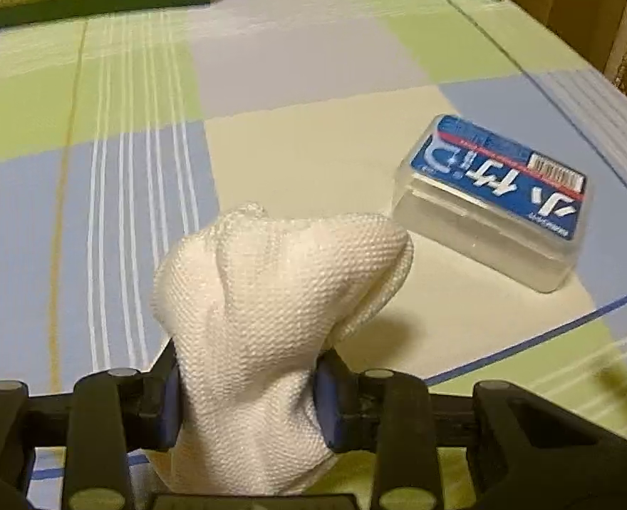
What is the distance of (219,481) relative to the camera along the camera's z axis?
4.77 inches

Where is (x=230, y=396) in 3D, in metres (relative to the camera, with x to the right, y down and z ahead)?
(-0.019, 0.033, 0.120)

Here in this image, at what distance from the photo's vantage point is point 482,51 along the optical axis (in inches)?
13.73

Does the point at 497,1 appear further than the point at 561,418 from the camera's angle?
Yes

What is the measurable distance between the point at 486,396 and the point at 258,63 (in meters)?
0.28

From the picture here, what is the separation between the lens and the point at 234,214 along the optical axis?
0.14 meters

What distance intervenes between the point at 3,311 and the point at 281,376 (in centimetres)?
13.9

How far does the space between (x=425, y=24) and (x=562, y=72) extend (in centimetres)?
11.0

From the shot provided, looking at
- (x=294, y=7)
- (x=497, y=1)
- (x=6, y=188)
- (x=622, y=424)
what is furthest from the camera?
(x=497, y=1)

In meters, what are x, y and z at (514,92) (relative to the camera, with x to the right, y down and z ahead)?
(0.132, -0.102, 0.316)

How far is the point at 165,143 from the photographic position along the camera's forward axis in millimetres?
265

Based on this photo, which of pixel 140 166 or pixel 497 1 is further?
pixel 497 1

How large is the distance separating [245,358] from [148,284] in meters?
0.10

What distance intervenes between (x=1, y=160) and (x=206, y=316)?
0.20 meters

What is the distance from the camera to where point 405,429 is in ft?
0.28

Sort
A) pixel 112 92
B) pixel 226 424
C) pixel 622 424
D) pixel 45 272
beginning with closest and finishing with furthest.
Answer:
pixel 226 424, pixel 622 424, pixel 45 272, pixel 112 92

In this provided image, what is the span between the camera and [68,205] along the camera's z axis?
0.23m

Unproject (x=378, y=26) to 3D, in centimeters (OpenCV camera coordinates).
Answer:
(5.1, -16.6, 36.2)

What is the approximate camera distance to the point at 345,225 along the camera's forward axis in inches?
5.13

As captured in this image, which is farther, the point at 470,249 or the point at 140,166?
the point at 140,166

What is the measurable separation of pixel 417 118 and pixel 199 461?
228mm

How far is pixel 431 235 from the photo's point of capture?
232 mm

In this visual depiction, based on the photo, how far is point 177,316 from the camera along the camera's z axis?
12.5cm
